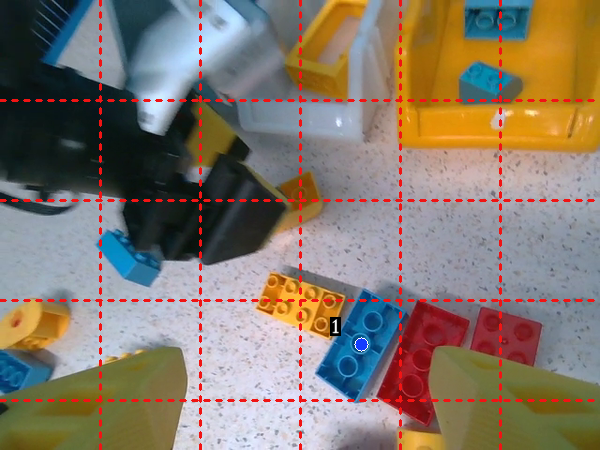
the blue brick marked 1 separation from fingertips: 15.1 cm.
